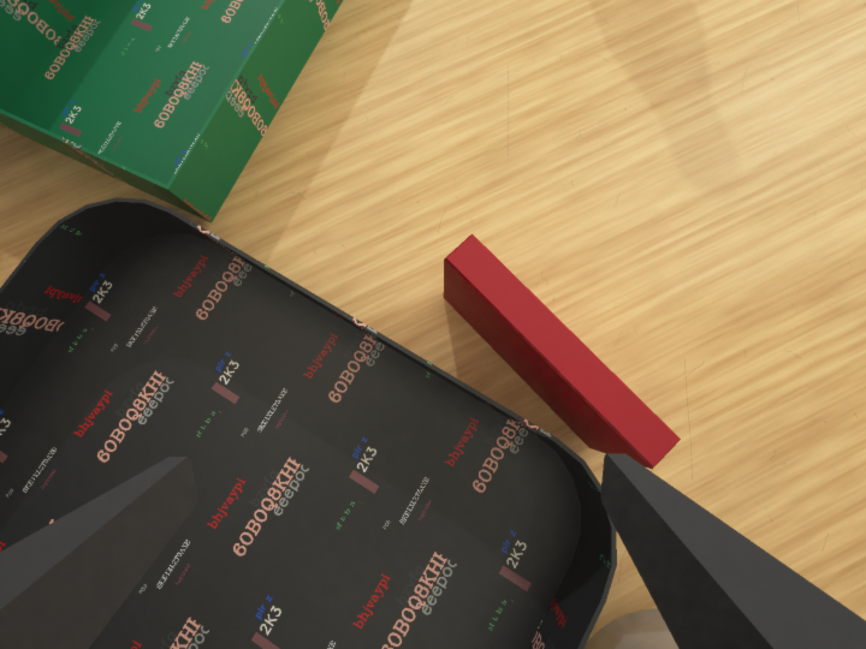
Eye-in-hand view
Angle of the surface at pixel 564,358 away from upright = 90°
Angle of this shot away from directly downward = 10°
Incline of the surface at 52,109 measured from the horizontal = 0°
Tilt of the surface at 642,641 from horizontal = 78°
